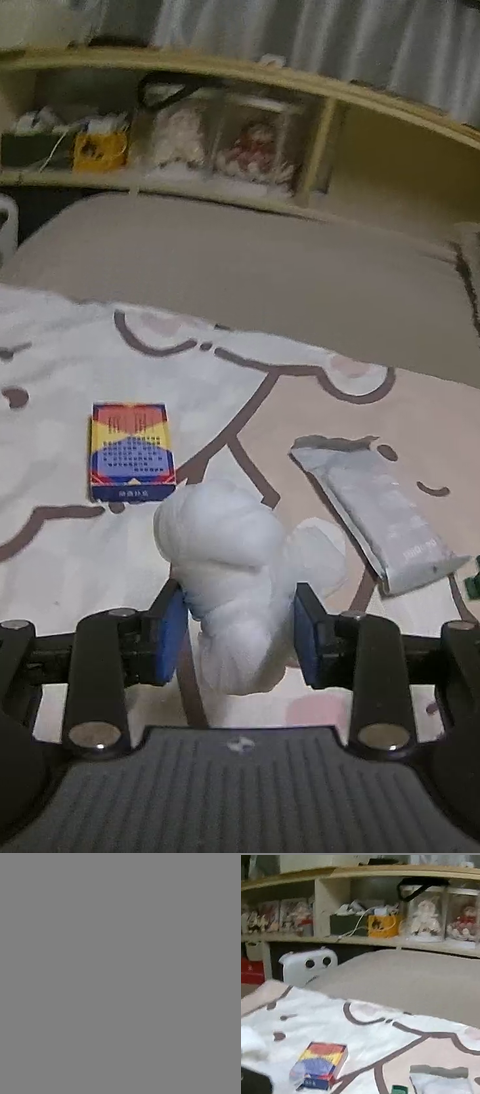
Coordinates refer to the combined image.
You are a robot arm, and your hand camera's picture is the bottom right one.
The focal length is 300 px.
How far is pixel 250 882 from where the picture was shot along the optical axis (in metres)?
1.35

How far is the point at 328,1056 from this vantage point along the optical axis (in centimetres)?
40.7

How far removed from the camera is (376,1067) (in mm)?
397

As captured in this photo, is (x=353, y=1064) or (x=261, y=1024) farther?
(x=261, y=1024)

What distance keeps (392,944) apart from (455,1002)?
0.51 m

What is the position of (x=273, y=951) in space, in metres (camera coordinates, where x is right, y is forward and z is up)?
(-0.422, 1.423, 0.126)

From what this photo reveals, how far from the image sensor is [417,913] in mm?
1111

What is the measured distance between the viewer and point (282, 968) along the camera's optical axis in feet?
3.58

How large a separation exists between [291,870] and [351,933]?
372 millimetres

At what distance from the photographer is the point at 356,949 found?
1.20 m

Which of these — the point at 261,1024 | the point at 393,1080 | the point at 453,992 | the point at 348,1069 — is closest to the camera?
the point at 393,1080

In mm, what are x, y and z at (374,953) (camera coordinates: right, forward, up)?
(45, 1022, 71)

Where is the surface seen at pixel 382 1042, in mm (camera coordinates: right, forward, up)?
(34, 459, -105)

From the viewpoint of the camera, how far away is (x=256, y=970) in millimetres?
1491

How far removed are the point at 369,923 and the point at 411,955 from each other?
0.924 feet

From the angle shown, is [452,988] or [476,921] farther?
[476,921]

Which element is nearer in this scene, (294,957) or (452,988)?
(452,988)

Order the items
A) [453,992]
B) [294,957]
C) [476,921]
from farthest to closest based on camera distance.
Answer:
[294,957] > [476,921] > [453,992]

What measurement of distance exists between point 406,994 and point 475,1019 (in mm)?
174

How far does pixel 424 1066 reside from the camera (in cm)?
36.5

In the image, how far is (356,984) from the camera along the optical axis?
739 mm

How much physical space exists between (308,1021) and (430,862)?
1001 mm

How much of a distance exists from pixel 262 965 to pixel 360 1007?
1.03 meters
